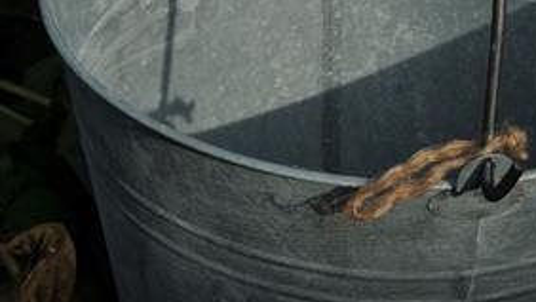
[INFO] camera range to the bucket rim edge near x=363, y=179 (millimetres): 839
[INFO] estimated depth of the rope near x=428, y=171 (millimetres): 844
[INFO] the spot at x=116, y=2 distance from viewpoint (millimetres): 1049
